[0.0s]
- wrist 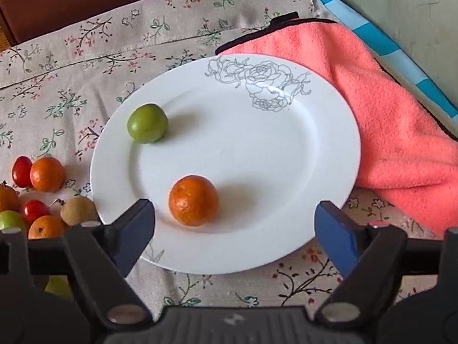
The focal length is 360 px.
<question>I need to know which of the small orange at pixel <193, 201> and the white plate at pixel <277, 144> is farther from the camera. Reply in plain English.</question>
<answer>The white plate lies farther out.</answer>
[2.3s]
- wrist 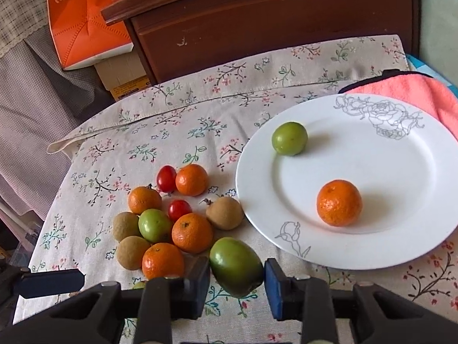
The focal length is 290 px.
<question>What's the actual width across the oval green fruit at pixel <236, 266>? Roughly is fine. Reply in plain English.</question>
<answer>It's about 2 cm across.</answer>
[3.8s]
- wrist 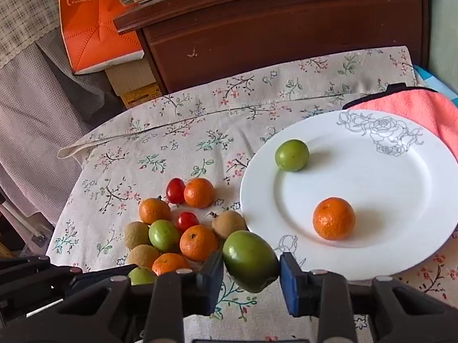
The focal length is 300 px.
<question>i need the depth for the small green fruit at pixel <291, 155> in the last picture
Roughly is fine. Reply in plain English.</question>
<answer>Depth: 27 cm.</answer>
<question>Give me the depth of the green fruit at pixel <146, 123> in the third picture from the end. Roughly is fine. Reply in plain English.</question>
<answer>It's 28 cm away.</answer>
